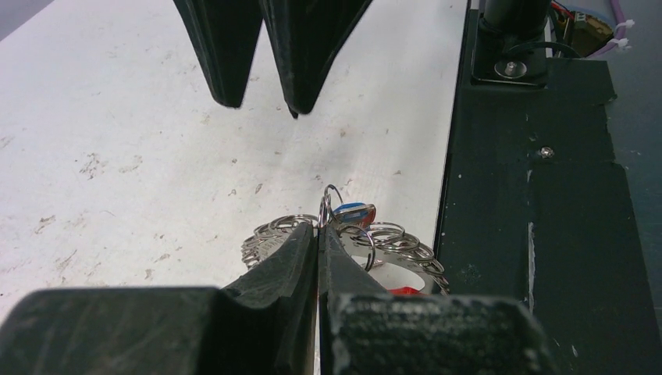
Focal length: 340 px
Out of the surface at <185, 190> and the surface at <457, 257>, which is closer in? Tell me briefly.
The surface at <457, 257> is the nearer one.

Out of the surface at <208, 94> and the surface at <261, 20>, which is closer in? Tell me briefly.
The surface at <261, 20> is the nearer one.

Out of the surface at <339, 184> and the surface at <552, 297>, which is closer in? Tell me briefly.
The surface at <552, 297> is the nearer one.

What's the distance from my viewpoint to the surface at <418, 159>? Tell me briefly.
That's 11.8 inches.

How far is the surface at <261, 20> from the surface at <185, 190>? Tell me briefly.
My estimate is 7.8 inches.

